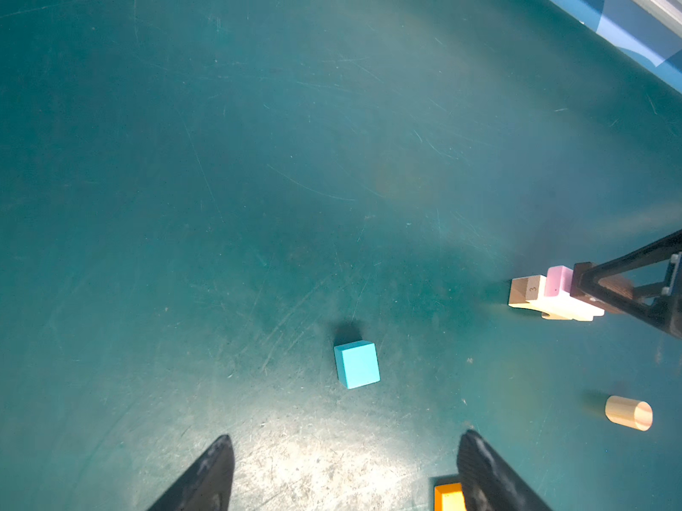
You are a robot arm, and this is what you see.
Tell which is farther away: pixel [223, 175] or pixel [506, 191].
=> pixel [506, 191]
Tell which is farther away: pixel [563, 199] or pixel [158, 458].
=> pixel [563, 199]
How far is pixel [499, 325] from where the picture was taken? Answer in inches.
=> approx. 12.1 in
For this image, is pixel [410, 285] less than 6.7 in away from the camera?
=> no
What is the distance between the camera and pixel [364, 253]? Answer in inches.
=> approx. 10.9 in
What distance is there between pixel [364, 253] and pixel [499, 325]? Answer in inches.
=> approx. 6.7 in
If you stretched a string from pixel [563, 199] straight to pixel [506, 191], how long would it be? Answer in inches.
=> approx. 3.4 in
